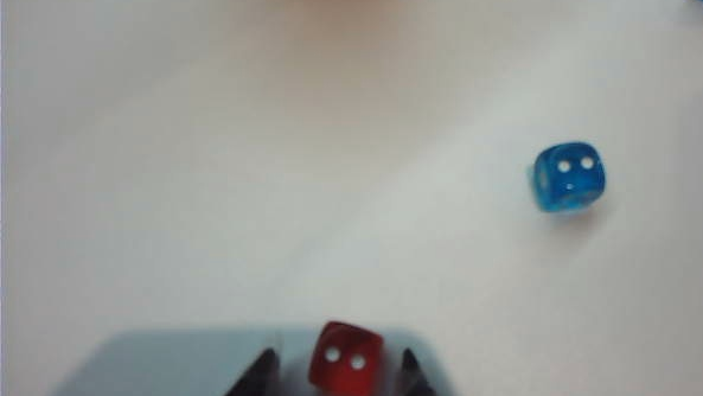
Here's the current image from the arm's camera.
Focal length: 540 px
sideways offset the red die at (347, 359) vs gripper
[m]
right by 0.002 m

